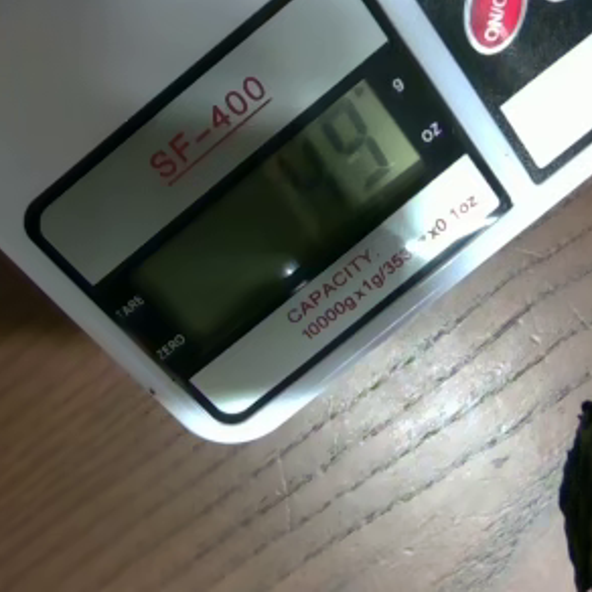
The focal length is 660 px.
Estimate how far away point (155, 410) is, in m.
0.138
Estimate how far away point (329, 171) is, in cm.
11.3
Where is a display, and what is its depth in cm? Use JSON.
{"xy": [278, 209], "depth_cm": 11.3}
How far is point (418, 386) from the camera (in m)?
0.143
